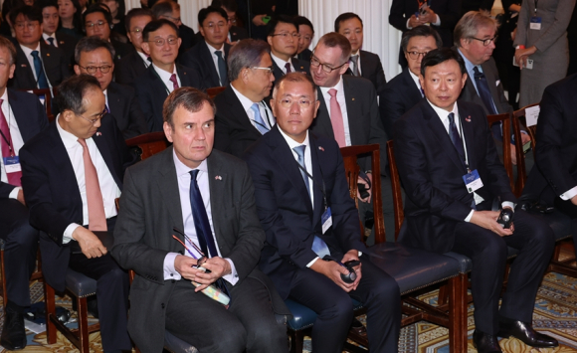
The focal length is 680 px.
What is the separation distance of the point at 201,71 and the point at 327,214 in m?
3.28

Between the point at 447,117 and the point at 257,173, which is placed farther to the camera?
the point at 447,117

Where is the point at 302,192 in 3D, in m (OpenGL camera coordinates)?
(0.06, -0.07, -2.99)

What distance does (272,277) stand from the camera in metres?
2.89

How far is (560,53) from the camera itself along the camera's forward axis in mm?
6289

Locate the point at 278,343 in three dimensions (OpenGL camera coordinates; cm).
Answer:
(-4, -62, -253)

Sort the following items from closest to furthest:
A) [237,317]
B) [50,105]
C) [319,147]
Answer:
[237,317] < [319,147] < [50,105]

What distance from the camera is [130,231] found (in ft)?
8.60

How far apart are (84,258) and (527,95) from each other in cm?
489

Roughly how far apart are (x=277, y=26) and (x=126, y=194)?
9.41 ft

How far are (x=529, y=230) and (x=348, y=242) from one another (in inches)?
39.1

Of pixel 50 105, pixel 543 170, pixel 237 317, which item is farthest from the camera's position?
pixel 50 105

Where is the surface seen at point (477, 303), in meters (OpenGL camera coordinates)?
(0.90, -0.61, -3.25)

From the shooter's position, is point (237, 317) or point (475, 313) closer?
point (237, 317)

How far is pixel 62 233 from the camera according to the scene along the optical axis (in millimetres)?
3013

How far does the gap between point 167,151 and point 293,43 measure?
259 centimetres

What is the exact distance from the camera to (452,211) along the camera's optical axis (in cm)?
330

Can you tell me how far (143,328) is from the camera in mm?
2607

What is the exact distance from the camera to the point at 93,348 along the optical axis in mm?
3396

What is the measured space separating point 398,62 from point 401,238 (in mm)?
2598

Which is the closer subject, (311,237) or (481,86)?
(311,237)

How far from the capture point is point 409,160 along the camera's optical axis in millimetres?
3357

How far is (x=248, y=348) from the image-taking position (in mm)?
2538
